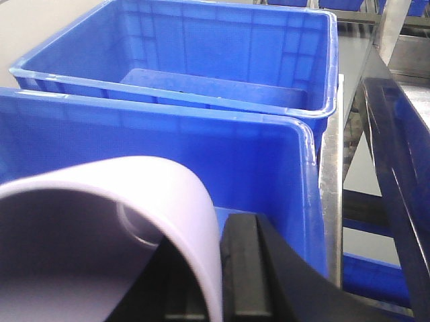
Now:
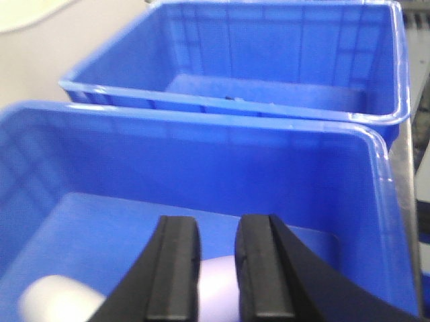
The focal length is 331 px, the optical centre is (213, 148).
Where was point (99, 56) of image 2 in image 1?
[52, 45]
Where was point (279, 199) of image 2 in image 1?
[225, 185]
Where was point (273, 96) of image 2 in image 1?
[225, 93]
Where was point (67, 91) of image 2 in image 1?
[17, 78]
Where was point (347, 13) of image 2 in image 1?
[291, 19]
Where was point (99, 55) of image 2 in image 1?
[51, 43]
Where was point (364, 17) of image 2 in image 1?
[306, 24]
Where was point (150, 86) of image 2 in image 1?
[104, 78]
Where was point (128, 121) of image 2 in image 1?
[81, 108]
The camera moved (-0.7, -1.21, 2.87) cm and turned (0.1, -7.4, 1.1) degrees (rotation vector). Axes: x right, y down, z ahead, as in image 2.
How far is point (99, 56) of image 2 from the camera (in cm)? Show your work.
In image 1: (52, 45)
Lens distortion: small
Without the rotation = (52, 45) rotated by (-0.1, 7.4, -1.1) degrees = (100, 54)
Disparity in y = 54 - 56 = -2 px, too small to triangulate
Depth by eye ≈ 49.6 cm
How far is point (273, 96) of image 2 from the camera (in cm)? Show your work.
In image 1: (225, 93)
Lens distortion: small
Without the rotation = (225, 93) rotated by (-0.1, 7.4, -1.1) degrees = (267, 92)
Disparity in x = 267 - 273 = -6 px, too small to triangulate
Depth by eye ≈ 63.5 cm
